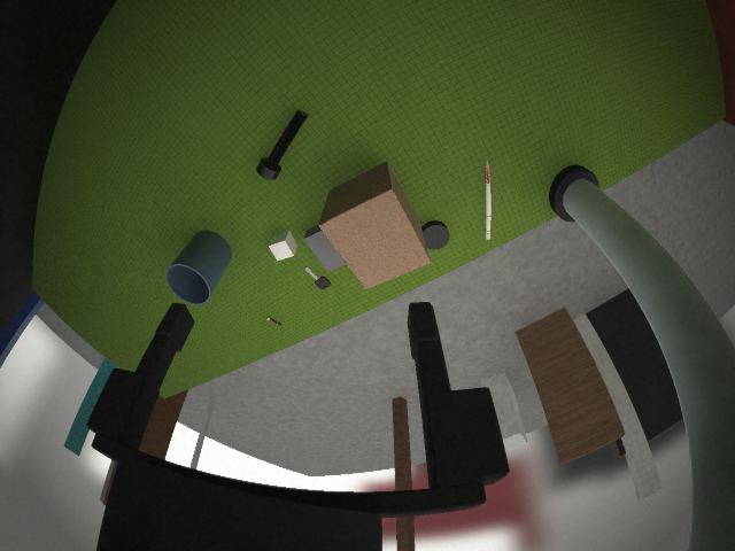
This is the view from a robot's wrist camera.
As far as I can tell, the block at (323,248) is forty centimetres from the camera.
From the camera's viewpoint, the closer of the cap at (435,234) and the box at (374,226) is the box.
From the lens, the key at (319,281) is about forty-seven centimetres away.
In terms of distance to the camera, between the spot at pixel (78,263) and the bolt at (271,163) the larger belongs to the spot at pixel (78,263).
The range from the camera to the spot at pixel (624,189) is one hundred thirteen centimetres.
Of the pen at (487,201) and the spot at pixel (457,24), the one sitting further away is the pen at (487,201).
Along the camera's viewing axis, the mug at (203,260) is thirty-seven centimetres out.
The camera is separated from the spot at pixel (395,157) by thirty-four centimetres.
